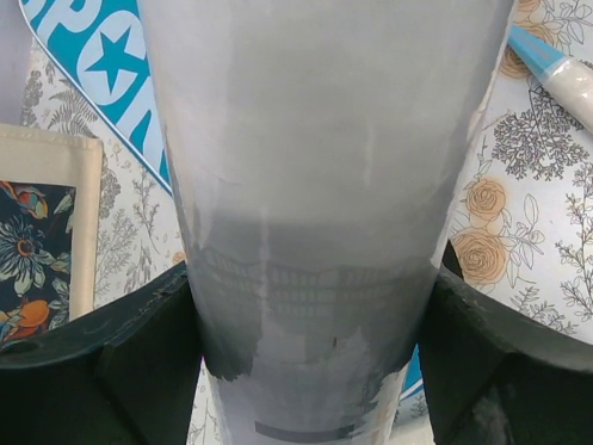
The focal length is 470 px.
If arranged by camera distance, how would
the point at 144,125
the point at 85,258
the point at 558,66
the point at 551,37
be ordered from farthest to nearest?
1. the point at 85,258
2. the point at 144,125
3. the point at 551,37
4. the point at 558,66

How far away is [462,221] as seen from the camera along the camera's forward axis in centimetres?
32.8

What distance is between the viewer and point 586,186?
28.9 centimetres

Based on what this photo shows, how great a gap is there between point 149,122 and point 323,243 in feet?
1.413

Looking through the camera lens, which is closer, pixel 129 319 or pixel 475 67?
pixel 475 67

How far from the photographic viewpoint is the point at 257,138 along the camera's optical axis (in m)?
0.070

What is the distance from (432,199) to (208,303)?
5.4 centimetres

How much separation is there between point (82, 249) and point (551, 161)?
0.464m

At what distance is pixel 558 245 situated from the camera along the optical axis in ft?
0.971

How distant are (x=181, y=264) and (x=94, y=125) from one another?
46.6 centimetres

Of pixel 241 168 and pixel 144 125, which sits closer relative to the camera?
pixel 241 168

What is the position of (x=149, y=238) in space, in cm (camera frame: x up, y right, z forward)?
(-1.5, -15.0, 48.3)

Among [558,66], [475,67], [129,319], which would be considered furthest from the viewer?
[558,66]

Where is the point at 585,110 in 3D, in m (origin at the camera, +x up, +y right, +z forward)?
(0.069, 0.178, 0.274)

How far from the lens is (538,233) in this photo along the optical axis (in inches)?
11.90

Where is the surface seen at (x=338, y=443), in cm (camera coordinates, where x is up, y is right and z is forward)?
(-5.9, 1.1, 12.6)

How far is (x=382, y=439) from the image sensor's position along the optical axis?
0.467ft

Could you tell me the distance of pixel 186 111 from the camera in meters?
0.074

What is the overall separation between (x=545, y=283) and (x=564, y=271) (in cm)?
1.4

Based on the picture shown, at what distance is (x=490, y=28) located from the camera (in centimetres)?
6.6

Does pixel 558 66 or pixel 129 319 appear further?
pixel 558 66

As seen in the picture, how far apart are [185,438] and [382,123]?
9.8cm

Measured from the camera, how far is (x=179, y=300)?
0.113 meters
